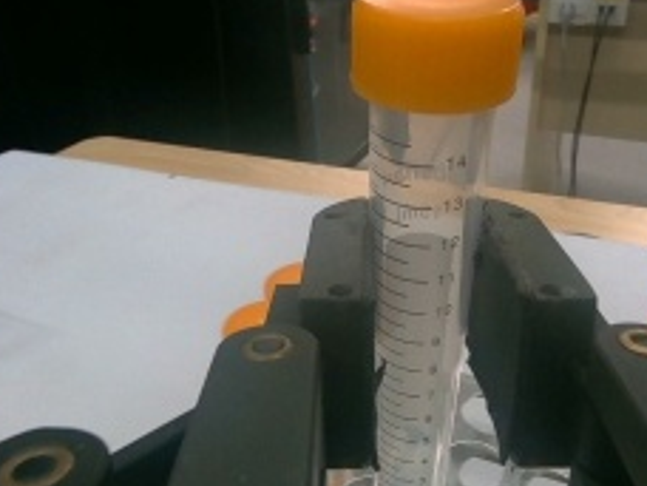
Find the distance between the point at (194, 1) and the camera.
142.4 centimetres

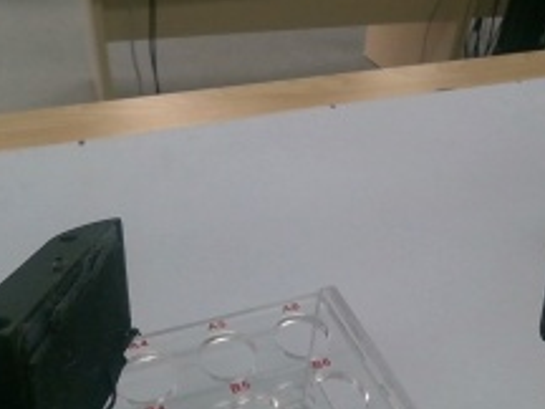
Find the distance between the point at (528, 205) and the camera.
35.9 centimetres

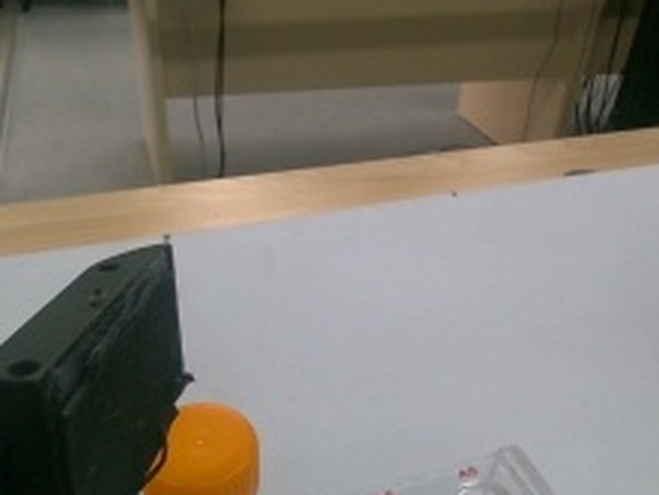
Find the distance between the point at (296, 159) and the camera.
206.0 centimetres

